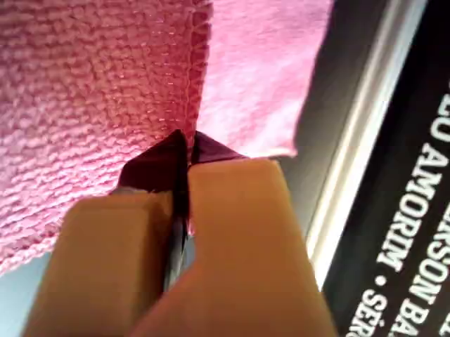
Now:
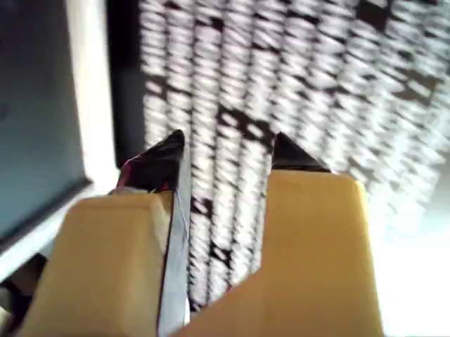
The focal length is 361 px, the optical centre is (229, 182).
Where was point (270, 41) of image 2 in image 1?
out of view
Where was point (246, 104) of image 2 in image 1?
out of view
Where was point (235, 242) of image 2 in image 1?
out of view
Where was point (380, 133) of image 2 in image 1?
out of view
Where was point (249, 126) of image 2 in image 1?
out of view
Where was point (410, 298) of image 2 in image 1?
out of view
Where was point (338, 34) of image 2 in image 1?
out of view
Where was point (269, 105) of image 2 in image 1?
out of view
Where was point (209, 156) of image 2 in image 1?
out of view
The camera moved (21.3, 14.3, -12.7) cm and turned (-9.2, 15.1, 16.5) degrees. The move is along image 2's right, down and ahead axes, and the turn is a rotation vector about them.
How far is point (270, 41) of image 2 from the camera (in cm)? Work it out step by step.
Match in image 1: out of view, so can't triangulate
Depth ≈ 50.7 cm
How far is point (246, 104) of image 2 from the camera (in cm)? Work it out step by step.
Match in image 1: out of view, so can't triangulate
Depth ≈ 56.2 cm
